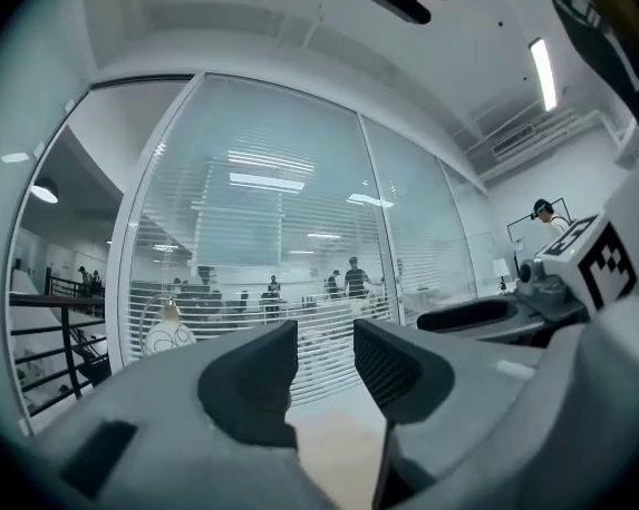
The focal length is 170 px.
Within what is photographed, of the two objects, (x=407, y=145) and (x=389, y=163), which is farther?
(x=407, y=145)

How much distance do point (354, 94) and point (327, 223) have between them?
126.1cm

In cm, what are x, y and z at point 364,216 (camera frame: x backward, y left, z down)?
(-78.7, -21.7, -18.7)

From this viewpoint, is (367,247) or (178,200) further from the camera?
(367,247)

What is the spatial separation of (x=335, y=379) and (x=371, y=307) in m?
0.33

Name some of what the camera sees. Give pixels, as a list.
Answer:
- board (328, 460)

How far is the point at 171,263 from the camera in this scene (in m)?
0.46

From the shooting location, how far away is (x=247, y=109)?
0.64 metres

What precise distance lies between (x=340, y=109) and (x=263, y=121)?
2.008 ft

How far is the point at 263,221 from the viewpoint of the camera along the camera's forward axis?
61.3 centimetres

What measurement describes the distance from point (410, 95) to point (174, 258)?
284.9 cm

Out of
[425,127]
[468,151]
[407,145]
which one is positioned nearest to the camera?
[407,145]

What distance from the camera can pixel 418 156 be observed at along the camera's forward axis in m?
1.18

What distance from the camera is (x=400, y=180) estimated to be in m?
0.96

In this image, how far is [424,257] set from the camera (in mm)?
882

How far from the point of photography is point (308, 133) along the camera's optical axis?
0.76 m

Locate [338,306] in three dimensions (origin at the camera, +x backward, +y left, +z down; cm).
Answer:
(-66.8, -7.5, 21.0)

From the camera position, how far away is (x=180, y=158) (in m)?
0.49
